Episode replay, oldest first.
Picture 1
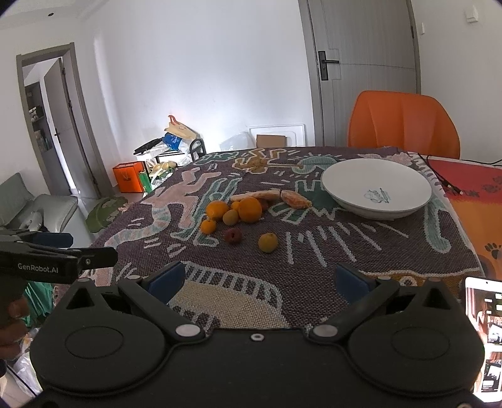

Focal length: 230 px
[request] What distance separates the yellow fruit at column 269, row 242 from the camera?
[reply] 31.6 cm
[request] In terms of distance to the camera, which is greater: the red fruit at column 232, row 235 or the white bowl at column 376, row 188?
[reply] The white bowl
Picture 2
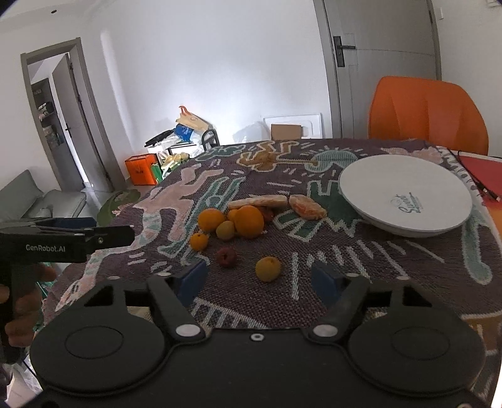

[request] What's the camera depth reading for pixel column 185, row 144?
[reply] 191.3 cm
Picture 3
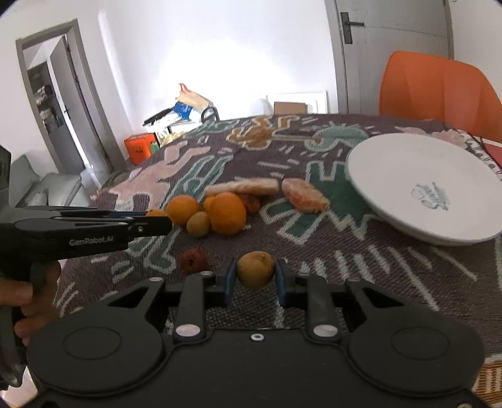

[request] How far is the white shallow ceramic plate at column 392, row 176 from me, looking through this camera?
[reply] 25.1 cm
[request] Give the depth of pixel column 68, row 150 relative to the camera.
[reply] 273.3 cm
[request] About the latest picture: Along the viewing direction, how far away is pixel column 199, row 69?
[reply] 170.4 cm
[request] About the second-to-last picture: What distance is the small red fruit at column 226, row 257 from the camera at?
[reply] 27.1 cm
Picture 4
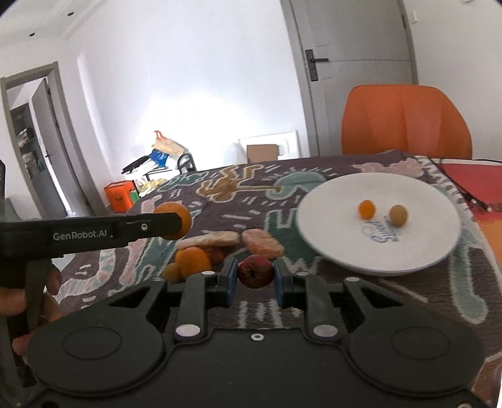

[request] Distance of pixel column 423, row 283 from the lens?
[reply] 18.3 cm
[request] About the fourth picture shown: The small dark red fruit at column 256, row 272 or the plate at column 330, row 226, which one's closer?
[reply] The small dark red fruit
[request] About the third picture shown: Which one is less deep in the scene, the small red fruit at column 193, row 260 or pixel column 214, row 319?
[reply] Pixel column 214, row 319
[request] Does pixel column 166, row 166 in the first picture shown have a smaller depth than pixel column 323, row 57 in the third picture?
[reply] No
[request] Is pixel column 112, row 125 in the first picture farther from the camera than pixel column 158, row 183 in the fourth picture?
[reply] Yes
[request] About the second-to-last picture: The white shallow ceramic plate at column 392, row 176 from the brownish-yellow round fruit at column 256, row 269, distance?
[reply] 22.2 cm
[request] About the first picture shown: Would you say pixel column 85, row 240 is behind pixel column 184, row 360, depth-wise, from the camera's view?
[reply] Yes
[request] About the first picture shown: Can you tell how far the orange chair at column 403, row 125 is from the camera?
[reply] 75.7 cm
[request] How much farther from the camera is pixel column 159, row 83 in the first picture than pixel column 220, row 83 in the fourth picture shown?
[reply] 27.2 cm
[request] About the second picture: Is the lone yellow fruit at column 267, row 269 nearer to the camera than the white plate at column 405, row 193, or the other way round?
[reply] The lone yellow fruit
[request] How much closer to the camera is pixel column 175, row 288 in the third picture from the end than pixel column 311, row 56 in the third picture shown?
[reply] 126.9 cm
